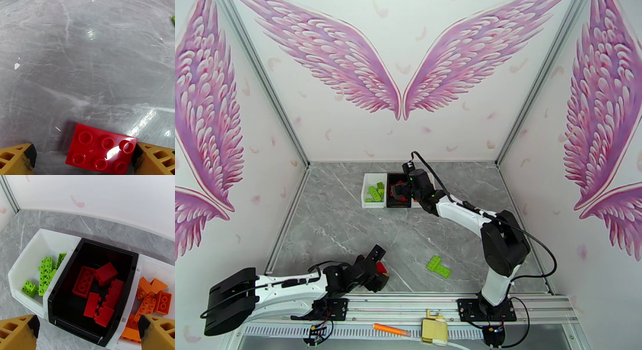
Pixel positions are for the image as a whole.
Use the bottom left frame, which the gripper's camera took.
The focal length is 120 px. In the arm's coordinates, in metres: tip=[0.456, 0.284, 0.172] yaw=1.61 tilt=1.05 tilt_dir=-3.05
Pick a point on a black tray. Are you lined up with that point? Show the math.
Black tray: at (107, 246)
Going straight down, the gripper lands at: (96, 328)
Error right in the image ~ 0.030 m
Error up in the image ~ 0.144 m
Image right, in the arm's axes = (cos(yaw), sin(yaw)) = (cos(1.61), sin(1.61)) = (-0.039, 0.999)
Image up, in the arm's axes = (-sin(yaw), cos(yaw)) = (-0.999, -0.039)
Move = error right * image right + error up * image up = 0.030 * (-0.039, 0.999) + 0.144 * (-0.999, -0.039) = (-0.145, 0.024) m
New position = tip + move = (0.456, 0.284) + (-0.145, 0.024) = (0.311, 0.308) m
Distance to move = sqrt((-0.145)**2 + 0.024**2) = 0.147 m
Lined up (within 0.02 m)? 0.147 >= 0.02, so no
